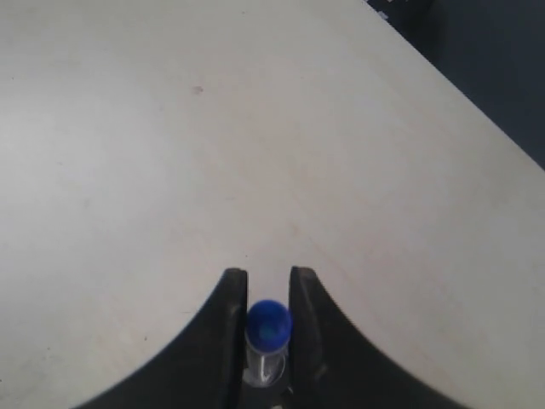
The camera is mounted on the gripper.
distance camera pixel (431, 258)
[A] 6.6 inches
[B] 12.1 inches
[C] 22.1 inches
B

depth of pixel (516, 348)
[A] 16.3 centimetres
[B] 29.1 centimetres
B

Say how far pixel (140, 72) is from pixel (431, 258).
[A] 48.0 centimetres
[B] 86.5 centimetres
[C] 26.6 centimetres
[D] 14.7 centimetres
C

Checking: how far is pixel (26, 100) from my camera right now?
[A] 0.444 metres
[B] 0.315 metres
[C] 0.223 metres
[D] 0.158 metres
B

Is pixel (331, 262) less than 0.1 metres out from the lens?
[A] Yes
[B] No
B

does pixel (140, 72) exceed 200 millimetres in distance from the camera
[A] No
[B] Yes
B

